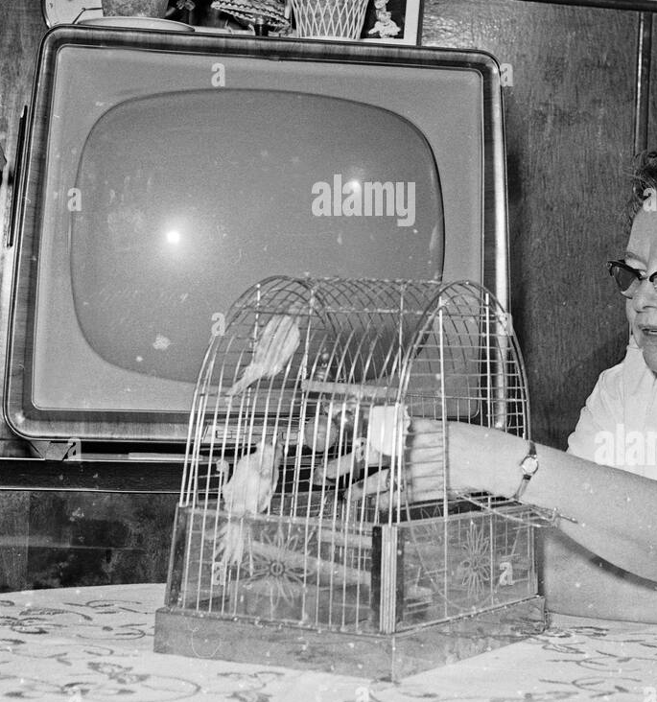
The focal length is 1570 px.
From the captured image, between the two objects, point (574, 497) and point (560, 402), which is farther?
point (560, 402)

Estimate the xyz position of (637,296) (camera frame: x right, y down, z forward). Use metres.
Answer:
(0.41, -0.07, 2.09)

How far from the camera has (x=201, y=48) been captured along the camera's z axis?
2.46 meters

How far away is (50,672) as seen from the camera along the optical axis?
150cm

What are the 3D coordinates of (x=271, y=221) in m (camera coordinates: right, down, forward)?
(-0.09, -0.20, 2.47)

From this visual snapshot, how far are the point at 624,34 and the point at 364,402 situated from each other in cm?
163

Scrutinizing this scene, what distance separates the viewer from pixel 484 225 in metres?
2.49

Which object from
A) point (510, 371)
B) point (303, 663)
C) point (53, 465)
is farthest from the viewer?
point (510, 371)

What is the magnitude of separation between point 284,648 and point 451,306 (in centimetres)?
94

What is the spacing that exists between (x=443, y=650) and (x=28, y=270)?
109 centimetres

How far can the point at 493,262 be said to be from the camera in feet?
8.13

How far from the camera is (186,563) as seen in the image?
5.27 feet

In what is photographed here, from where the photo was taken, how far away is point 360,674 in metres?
1.50

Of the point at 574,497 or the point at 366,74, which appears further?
the point at 366,74

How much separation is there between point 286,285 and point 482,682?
101 cm

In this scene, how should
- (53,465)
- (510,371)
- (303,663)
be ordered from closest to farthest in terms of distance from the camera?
(303,663) < (53,465) < (510,371)

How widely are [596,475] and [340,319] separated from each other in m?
0.75

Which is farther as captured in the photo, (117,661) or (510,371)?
(510,371)

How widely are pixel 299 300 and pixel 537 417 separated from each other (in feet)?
3.03

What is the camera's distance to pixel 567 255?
10.1ft

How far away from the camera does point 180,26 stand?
8.16 feet

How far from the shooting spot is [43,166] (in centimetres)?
241

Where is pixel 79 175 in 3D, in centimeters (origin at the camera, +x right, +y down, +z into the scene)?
(-39, -27, 243)
